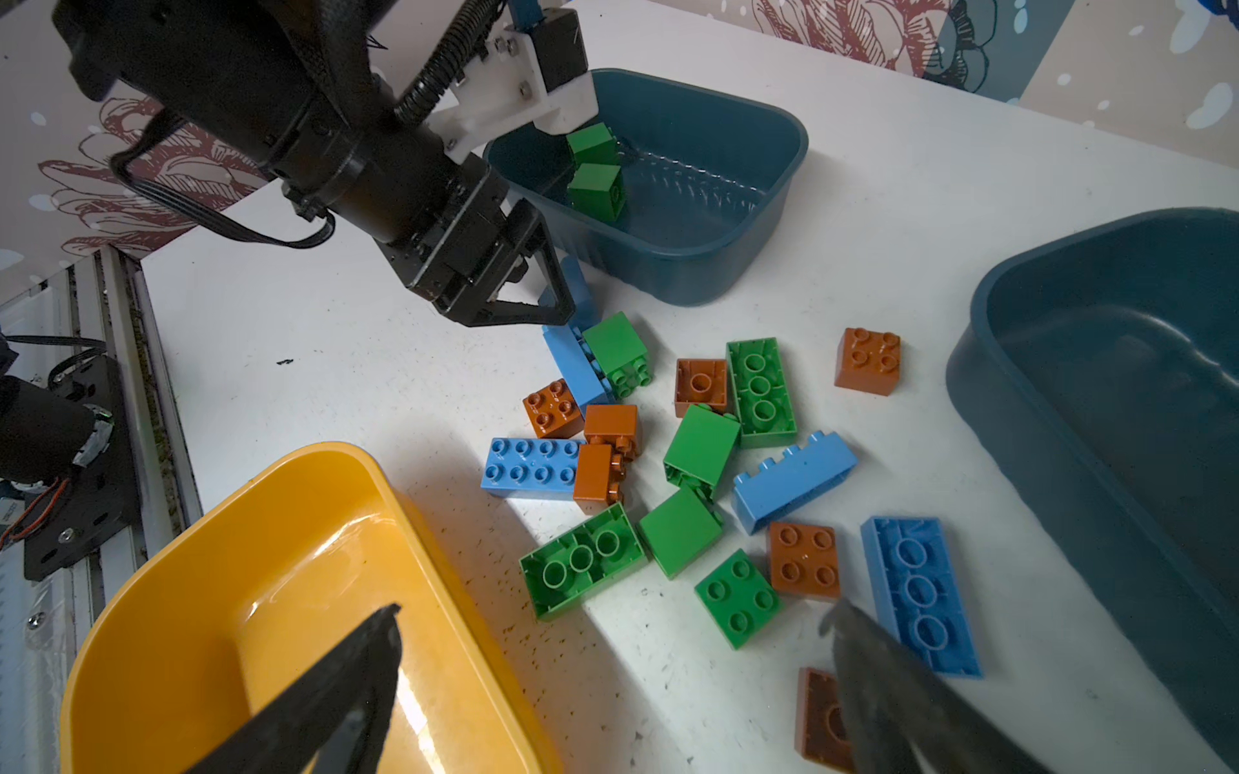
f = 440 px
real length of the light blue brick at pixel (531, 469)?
0.059 m

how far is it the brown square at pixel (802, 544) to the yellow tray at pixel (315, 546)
0.296 m

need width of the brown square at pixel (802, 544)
0.032 m

